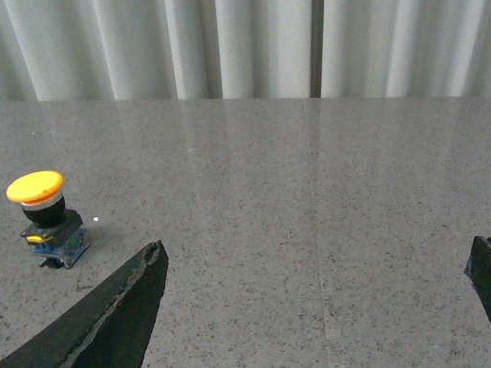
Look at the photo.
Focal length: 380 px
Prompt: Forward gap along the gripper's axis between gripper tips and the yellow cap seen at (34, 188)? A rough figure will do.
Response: Approx. 16 centimeters.

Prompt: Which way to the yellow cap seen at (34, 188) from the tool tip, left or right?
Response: From what I can see, left.

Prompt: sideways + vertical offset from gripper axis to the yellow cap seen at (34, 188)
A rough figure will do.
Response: It's 19 centimeters left and 8 centimeters down.

